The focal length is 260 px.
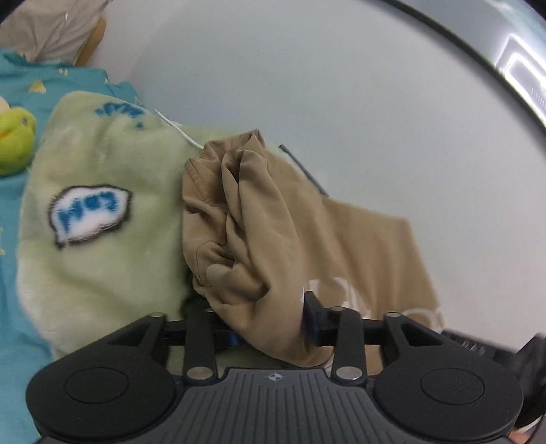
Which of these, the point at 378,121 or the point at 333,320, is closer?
the point at 333,320

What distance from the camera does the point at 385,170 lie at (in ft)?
1.515

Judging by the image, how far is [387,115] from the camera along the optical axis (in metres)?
0.445

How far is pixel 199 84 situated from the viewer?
0.627m

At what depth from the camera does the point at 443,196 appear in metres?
0.417

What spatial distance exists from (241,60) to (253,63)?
1.78 inches

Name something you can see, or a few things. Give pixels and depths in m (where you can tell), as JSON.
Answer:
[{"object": "pale green fleece blanket", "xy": [102, 256]}, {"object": "green plush toy", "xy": [14, 137]}, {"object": "pale wall", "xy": [341, 102], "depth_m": 0.480}, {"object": "tan shirt", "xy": [246, 239]}, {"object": "teal bedsheet", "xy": [14, 212]}]

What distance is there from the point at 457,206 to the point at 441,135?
0.486 feet

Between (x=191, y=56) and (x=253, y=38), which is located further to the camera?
(x=191, y=56)

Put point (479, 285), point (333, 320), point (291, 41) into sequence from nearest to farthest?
point (333, 320), point (479, 285), point (291, 41)

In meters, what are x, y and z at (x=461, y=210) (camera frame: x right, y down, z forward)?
(0.368, -0.054, 0.404)

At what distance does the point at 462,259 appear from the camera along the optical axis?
40.9 cm

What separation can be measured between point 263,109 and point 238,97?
9.2cm

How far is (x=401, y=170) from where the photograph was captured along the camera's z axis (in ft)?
1.469

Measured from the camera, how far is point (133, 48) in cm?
77.5

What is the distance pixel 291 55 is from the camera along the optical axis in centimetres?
50.9

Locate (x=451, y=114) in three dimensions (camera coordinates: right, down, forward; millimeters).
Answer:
(364, -256, 386)

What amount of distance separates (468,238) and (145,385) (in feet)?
1.798
